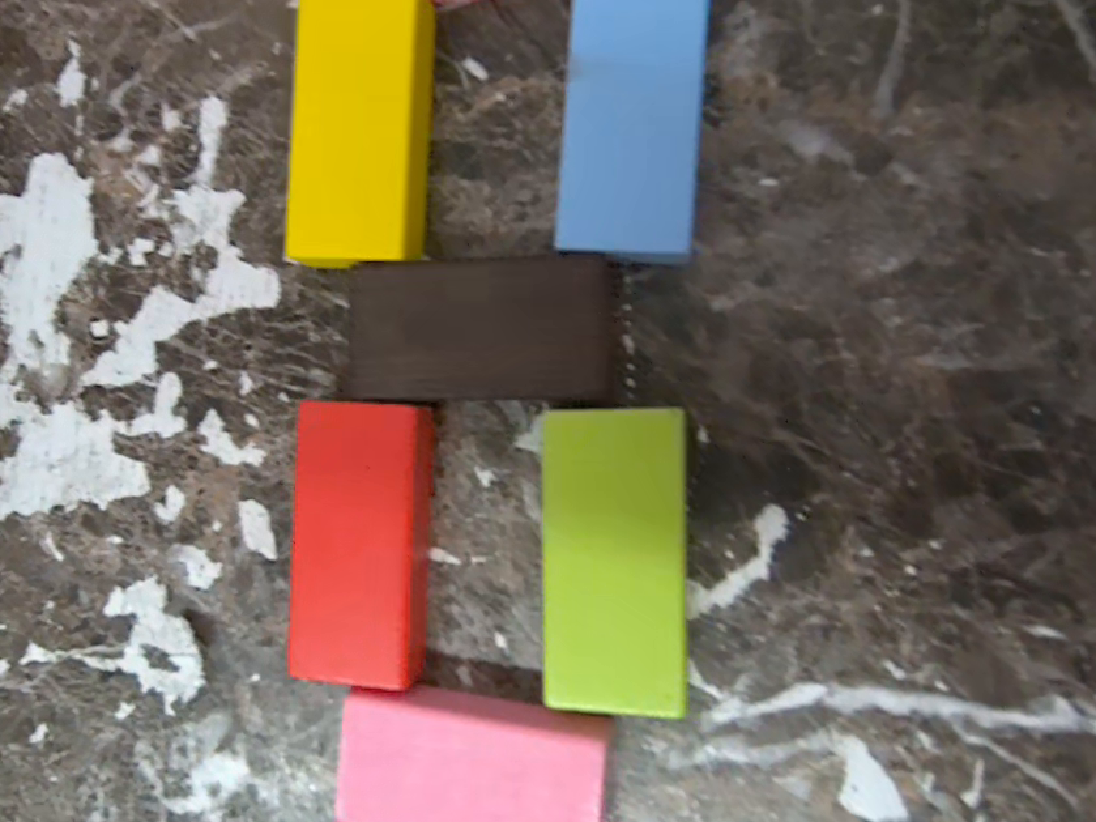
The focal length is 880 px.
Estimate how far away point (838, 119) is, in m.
0.190
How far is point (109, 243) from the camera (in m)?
0.239
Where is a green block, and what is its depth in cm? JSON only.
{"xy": [614, 455], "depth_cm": 18.6}
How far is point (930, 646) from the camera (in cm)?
18.3
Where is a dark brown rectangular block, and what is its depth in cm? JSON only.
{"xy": [457, 329], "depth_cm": 19.7}
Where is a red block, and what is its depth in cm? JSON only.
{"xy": [362, 450], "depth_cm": 20.1}
